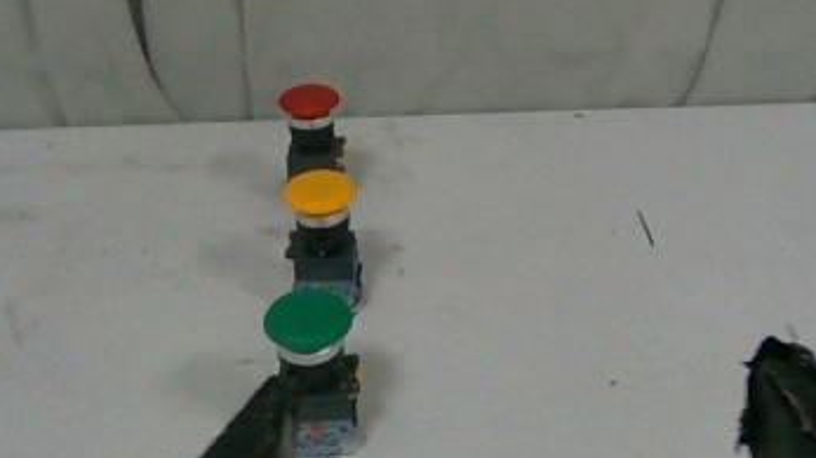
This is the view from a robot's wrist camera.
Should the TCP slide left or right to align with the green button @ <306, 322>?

Pretty sure it's left.

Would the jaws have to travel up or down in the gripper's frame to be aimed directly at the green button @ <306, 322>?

For pointing at the green button @ <306, 322>, the required vertical shift in the gripper's own frame is down.

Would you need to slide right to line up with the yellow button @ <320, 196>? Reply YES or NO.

NO.

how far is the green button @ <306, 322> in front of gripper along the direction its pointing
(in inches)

9.4 inches in the pointing direction.

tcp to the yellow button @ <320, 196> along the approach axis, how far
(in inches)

About 13.3 inches.

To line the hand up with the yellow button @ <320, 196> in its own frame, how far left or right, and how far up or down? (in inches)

It's 2.1 inches to the left and 7.2 inches down.

